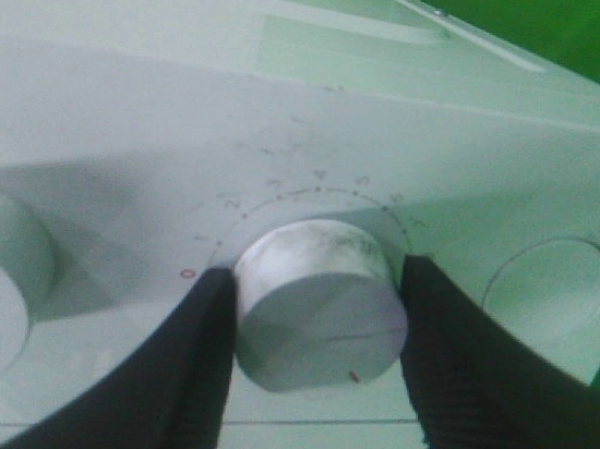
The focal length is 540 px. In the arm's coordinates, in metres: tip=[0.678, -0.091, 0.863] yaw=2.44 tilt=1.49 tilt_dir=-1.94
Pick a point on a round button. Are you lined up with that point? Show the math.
Round button: at (551, 288)
Going straight down, the gripper lands at: (305, 309)
Error right in the image ≈ 0.010 m
Error up in the image ≈ 0.010 m
Image right, in the arm's axes = (cos(yaw), sin(yaw)) = (cos(2.44), sin(2.44)) = (-0.764, 0.645)
Image up, in the arm's axes = (-sin(yaw), cos(yaw)) = (-0.645, -0.764)
Move = error right × image right + error up × image up = 0.010 × (-0.764, 0.645) + 0.010 × (-0.645, -0.764) = (-0.014, -0.001) m
Target = tip + move = (0.678, -0.091) + (-0.014, -0.001) = (0.664, -0.092) m
Length of the move = √((-0.014)² + (-0.001)²) = 0.014 m
Lined up (within 0.02 m)? 0.014 < 0.02, so yes
